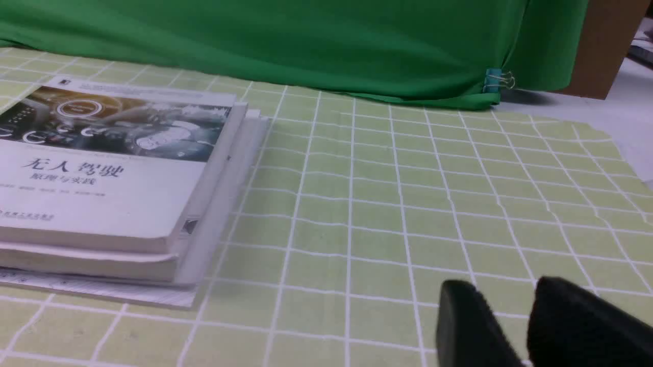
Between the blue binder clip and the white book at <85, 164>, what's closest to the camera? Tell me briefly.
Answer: The white book is the nearer one.
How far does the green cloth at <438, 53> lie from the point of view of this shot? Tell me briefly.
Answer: Estimated at 0.593 m.
